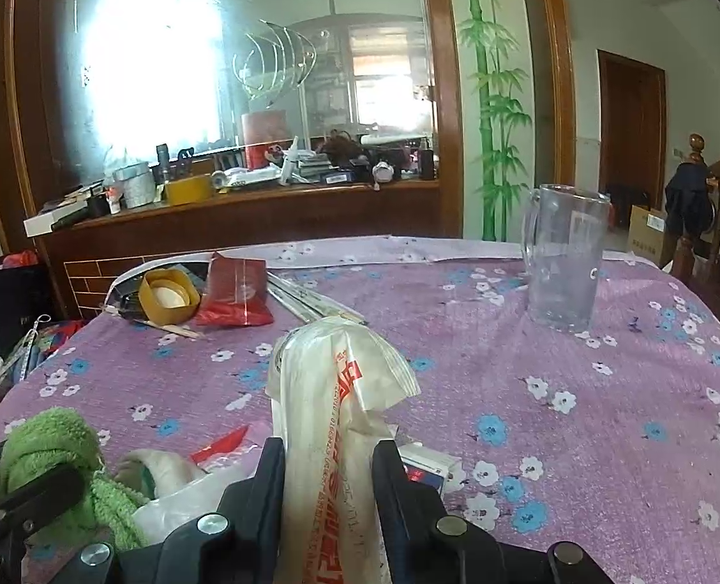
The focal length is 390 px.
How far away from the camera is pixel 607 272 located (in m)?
0.506

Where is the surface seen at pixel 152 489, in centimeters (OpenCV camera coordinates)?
(-10.9, 10.2, 16.7)

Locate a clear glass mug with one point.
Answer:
(563, 259)

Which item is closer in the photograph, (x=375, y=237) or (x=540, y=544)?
(x=540, y=544)

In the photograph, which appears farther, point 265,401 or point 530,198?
point 530,198

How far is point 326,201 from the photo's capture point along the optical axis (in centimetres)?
76.5

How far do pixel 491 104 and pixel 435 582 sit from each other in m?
0.953

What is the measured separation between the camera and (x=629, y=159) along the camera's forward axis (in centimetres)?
341.2

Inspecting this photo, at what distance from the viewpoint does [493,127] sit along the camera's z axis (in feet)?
2.745

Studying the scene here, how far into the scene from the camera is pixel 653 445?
0.735ft

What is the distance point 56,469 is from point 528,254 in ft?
1.610

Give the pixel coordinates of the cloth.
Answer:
(53, 455)

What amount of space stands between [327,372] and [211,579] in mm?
67

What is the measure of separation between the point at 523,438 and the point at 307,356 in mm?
211

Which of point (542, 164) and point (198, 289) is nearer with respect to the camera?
point (198, 289)

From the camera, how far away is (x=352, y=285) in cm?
51.0

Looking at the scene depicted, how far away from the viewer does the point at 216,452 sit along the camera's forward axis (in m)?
0.206

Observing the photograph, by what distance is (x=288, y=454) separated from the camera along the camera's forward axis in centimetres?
9.8

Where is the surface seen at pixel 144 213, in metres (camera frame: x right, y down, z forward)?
(-0.496, -0.199, 0.810)
